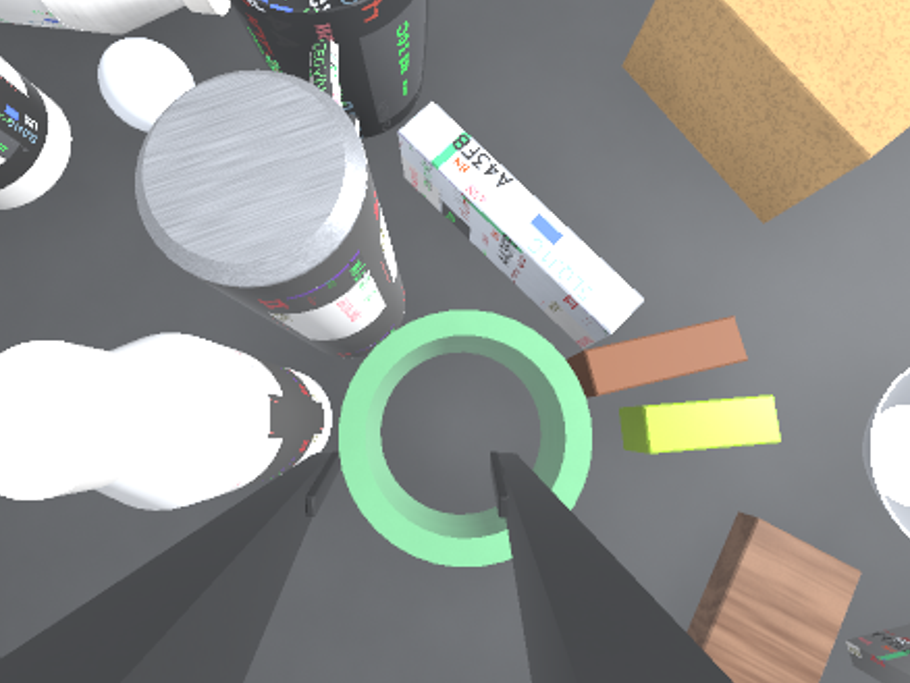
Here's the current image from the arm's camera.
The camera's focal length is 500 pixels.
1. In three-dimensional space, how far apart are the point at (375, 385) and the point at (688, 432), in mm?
131 millimetres
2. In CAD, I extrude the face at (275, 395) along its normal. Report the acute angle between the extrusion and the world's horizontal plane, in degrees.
0°
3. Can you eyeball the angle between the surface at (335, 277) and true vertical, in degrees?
0°
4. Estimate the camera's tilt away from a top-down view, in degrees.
9°
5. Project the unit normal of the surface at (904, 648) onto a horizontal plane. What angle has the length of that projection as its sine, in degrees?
90°
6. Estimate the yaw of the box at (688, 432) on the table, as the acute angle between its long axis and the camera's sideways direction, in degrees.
5°
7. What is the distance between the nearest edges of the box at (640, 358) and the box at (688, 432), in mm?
9 millimetres
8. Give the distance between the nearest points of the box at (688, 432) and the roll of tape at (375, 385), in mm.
28 millimetres
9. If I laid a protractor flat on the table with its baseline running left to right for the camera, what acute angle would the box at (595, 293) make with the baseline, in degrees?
45°
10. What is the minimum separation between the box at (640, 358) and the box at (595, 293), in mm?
4 millimetres
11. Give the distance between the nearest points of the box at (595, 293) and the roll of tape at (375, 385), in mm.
22 millimetres
